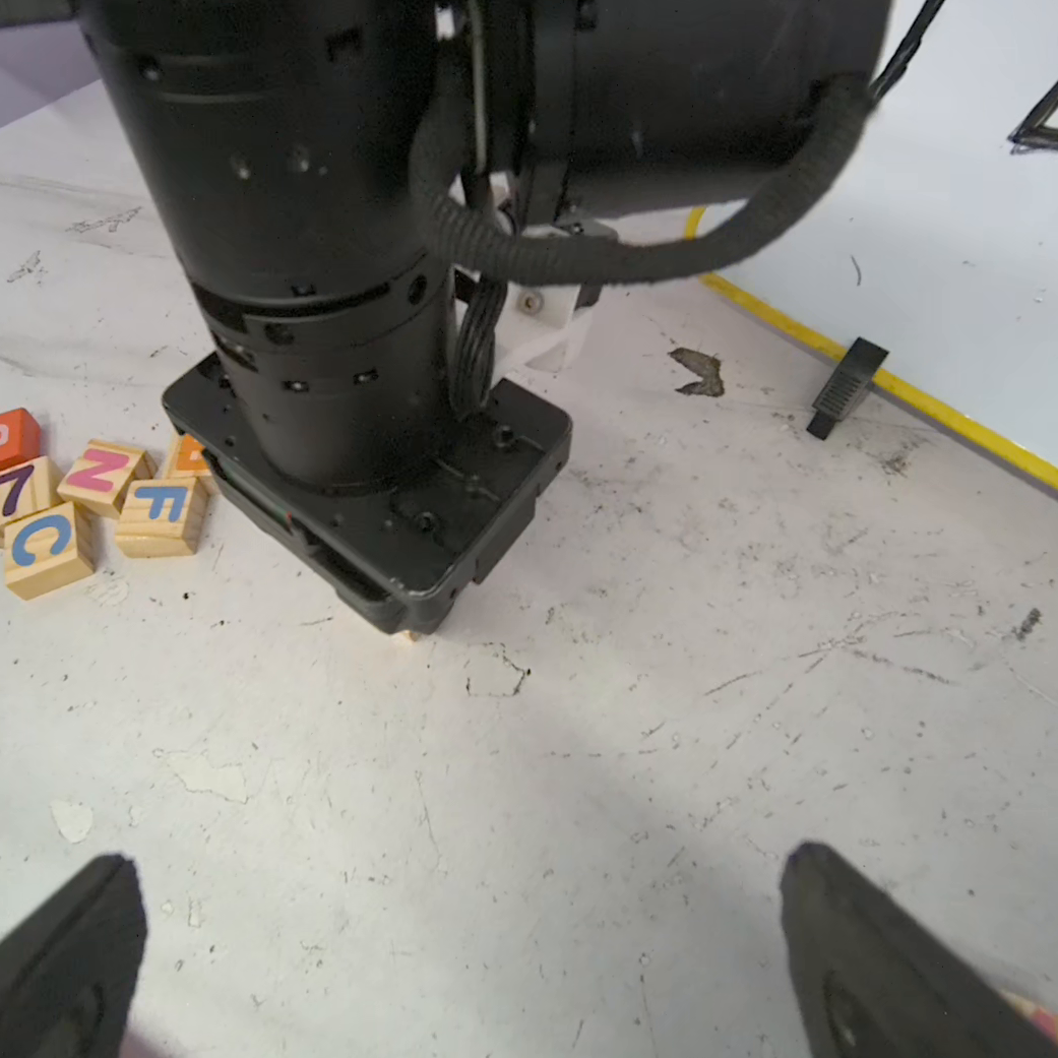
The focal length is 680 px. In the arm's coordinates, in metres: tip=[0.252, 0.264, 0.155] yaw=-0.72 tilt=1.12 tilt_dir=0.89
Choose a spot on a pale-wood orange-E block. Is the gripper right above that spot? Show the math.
Pale-wood orange-E block: at (107, 467)
Going straight down, the gripper lands at: (493, 982)
Offset right in the image ≈ -0.167 m
Offset up in the image ≈ 0.180 m
Image right, in the arm's axes = (cos(yaw), sin(yaw)) = (cos(-0.72), sin(-0.72)) = (0.752, -0.659)
Image up, in the arm's axes = (-sin(yaw), cos(yaw)) = (0.659, 0.752)
Move = offset right × image right + offset up × image up = -0.167 × (0.752, -0.659) + 0.180 × (0.659, 0.752) = (-0.007, 0.245) m
Goal = tip + move = (0.252, 0.264) + (-0.007, 0.245) = (0.245, 0.509) m
Length of the move = √((-0.007)² + 0.245²) = 0.245 m
Lined up (within 0.02 m)? 0.245 ≥ 0.02, so no
